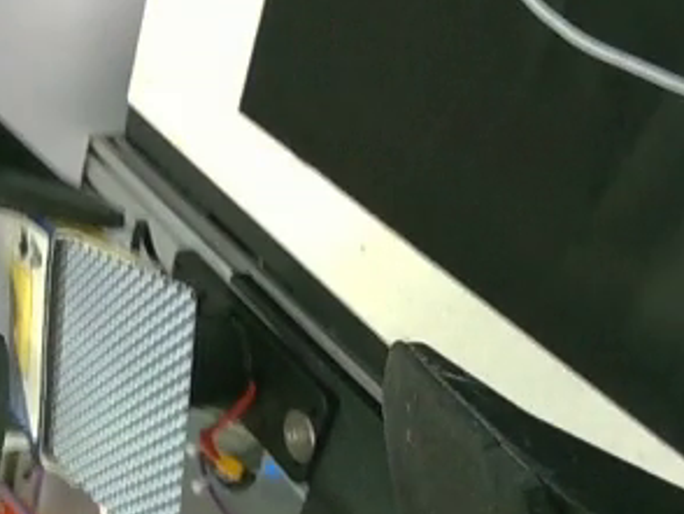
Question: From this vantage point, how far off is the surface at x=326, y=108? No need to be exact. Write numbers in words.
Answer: fifty-five centimetres

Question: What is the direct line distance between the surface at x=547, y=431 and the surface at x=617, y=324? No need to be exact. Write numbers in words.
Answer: thirty-one centimetres

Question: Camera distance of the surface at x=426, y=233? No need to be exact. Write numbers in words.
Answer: forty-nine centimetres

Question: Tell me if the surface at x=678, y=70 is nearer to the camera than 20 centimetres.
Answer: nope

